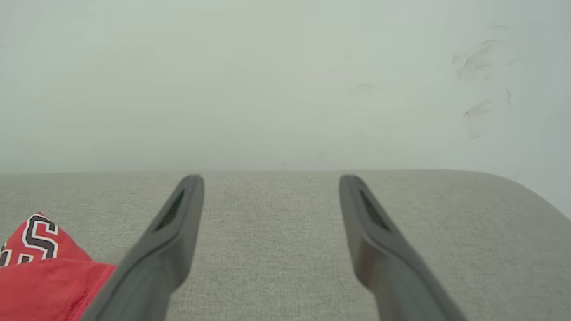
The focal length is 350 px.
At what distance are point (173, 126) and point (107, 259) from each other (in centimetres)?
37.9

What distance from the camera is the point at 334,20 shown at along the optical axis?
0.568 metres

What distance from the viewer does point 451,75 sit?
61.3 centimetres

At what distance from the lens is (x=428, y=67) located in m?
0.607

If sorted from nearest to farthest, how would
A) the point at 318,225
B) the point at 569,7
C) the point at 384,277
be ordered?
the point at 384,277 < the point at 318,225 < the point at 569,7

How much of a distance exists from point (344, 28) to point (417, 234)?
369mm

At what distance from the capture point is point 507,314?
0.894 ft

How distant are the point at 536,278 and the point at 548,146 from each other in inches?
19.31

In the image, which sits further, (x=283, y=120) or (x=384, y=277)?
(x=283, y=120)

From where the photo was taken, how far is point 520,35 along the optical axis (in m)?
0.584

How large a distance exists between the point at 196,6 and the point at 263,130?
242 mm

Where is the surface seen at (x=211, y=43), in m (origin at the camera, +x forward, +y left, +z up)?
(0.581, 0.128, 0.202)

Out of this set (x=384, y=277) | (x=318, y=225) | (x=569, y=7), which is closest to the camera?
(x=384, y=277)

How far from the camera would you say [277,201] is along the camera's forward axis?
405mm

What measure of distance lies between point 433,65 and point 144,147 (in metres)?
0.560

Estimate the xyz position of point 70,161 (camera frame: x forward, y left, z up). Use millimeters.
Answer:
(683, 447, -2)

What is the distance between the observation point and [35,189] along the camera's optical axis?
0.435 m

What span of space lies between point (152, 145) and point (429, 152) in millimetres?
546

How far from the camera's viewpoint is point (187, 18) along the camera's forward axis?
1.840 feet

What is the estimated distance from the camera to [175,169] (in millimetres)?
691

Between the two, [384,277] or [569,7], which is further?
[569,7]

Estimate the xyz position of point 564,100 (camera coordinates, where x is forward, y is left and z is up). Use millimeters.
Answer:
(639, -510, 111)

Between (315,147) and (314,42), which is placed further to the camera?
(315,147)
